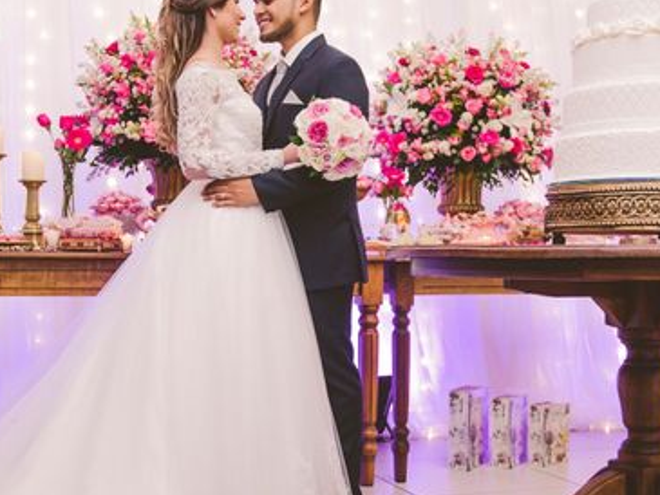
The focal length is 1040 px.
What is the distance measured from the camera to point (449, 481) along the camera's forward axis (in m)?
4.39

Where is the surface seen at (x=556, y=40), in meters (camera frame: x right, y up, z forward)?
(1.29, 1.19, 6.09)

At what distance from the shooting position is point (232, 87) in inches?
129

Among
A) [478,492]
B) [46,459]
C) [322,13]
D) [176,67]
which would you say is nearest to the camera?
[46,459]

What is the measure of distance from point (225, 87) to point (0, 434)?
4.14 feet

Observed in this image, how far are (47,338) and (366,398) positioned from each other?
1687mm

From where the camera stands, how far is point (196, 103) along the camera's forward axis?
10.6 feet

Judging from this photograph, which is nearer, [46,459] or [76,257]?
[46,459]

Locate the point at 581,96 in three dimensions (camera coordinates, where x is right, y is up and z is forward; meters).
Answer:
(0.72, 0.43, 3.06)

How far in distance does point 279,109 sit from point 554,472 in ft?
7.11

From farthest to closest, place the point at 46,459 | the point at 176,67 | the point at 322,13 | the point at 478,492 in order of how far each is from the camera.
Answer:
the point at 322,13 → the point at 478,492 → the point at 176,67 → the point at 46,459

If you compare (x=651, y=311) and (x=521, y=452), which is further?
(x=521, y=452)

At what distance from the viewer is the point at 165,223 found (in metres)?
3.21

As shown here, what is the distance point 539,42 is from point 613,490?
3.78 meters

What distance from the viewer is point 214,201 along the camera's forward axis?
3.22 m

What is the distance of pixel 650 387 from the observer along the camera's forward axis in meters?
2.87

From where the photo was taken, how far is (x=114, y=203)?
4280mm

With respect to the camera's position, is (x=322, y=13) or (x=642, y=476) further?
(x=322, y=13)

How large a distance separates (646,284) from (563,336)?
3.28 meters

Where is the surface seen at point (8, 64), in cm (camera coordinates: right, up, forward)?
(-156, 89, 492)

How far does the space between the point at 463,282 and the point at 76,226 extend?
1673mm

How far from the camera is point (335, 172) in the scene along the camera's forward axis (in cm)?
320

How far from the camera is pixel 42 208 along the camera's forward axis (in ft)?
16.1
